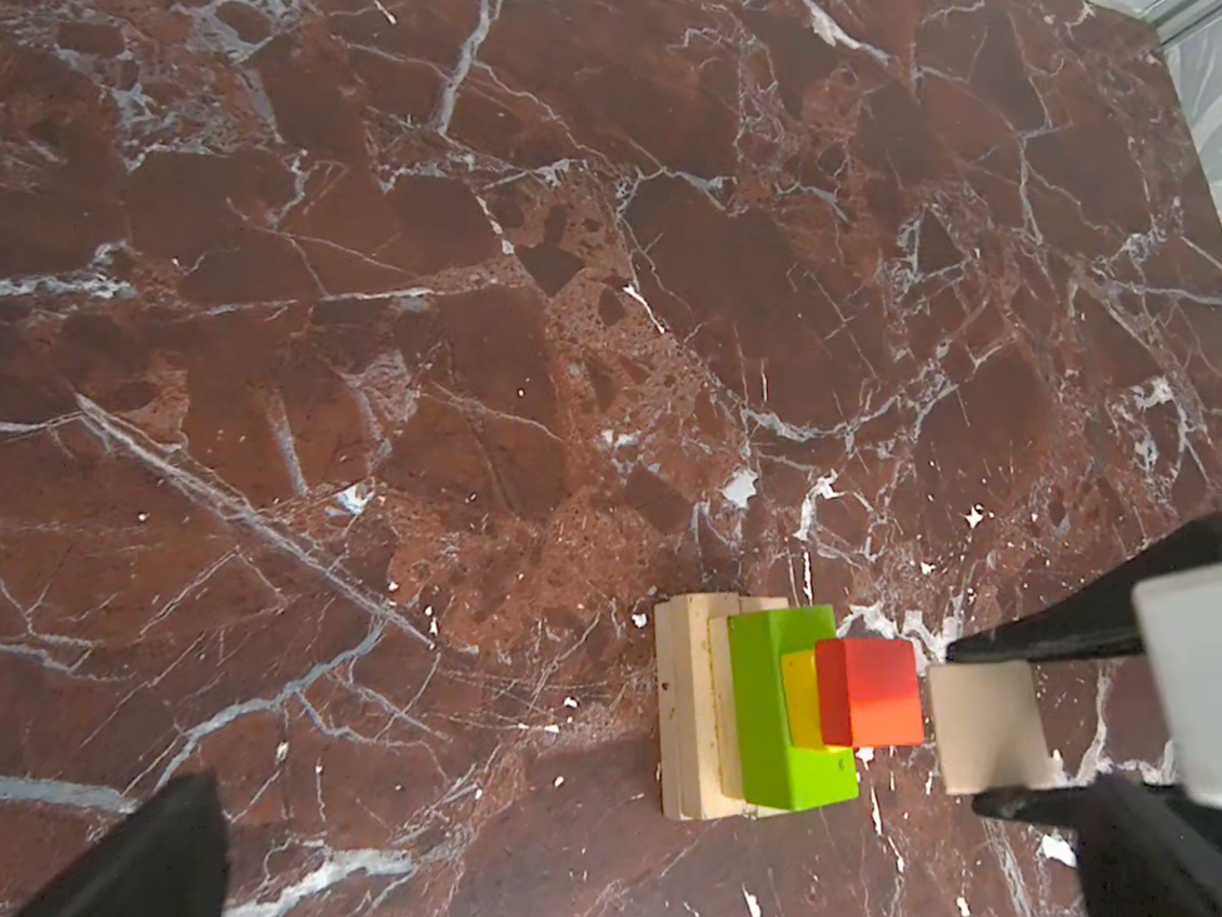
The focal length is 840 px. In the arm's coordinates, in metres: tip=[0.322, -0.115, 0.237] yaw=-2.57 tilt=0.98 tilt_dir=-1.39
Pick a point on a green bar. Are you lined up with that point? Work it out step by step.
Green bar: at (786, 775)
Where the gripper would land if it went straight down: (310, 778)
Offset right in the picture ~ 0.140 m
Offset up in the picture ~ -0.001 m
Picture right, in the arm's axes = (cos(yaw), sin(yaw)) = (cos(-2.57), sin(-2.57)) = (-0.841, -0.541)
Picture up, in the arm's axes = (-sin(yaw), cos(yaw)) = (0.541, -0.841)
Move = offset right * picture right + offset up * picture up = 0.140 * (-0.841, -0.541) + (-0.001) * (0.541, -0.841) = (-0.118, -0.075) m
New position = tip + move = (0.322, -0.115) + (-0.118, -0.075) = (0.204, -0.190) m
Distance to move = sqrt((-0.118)**2 + (-0.075)**2) = 0.140 m
Lined up (within 0.02 m)? 0.140 >= 0.02, so no
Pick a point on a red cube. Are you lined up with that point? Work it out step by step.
Red cube: at (869, 702)
Where the gripper would land if it went straight down: (310, 778)
Offset right in the picture ~ 0.145 m
Offset up in the picture ~ 0.018 m
Picture right, in the arm's axes = (cos(yaw), sin(yaw)) = (cos(-2.57), sin(-2.57)) = (-0.841, -0.541)
Picture up, in the arm's axes = (-sin(yaw), cos(yaw)) = (0.541, -0.841)
Move = offset right * picture right + offset up * picture up = 0.145 * (-0.841, -0.541) + 0.018 * (0.541, -0.841) = (-0.112, -0.094) m
New position = tip + move = (0.322, -0.115) + (-0.112, -0.094) = (0.210, -0.209) m
Distance to move = sqrt((-0.112)**2 + (-0.094)**2) = 0.146 m
Lined up (within 0.02 m)? 0.146 >= 0.02, so no
